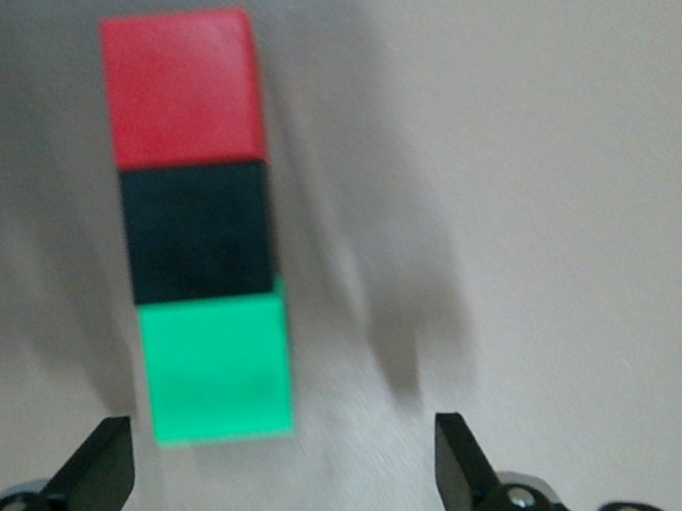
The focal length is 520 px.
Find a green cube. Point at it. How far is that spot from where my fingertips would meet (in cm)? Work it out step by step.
Where the fingertips would meet: at (284, 423), depth ≈ 16.4 cm
Green cube: at (215, 352), depth ≈ 12.5 cm
Forward = object depth - fingertip depth = 12.5 - 16.4 = -3.9 cm
Right of the fingertips ≈ -1.4 cm
Down from the fingertips ≈ -3.1 cm
Distance = √(forward² + right² + down²) = √((-3.9)² + (-1.4)² + (-3.1)²) = 5.2 cm
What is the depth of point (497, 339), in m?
0.168
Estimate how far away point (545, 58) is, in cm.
16.1
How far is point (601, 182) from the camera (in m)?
0.166
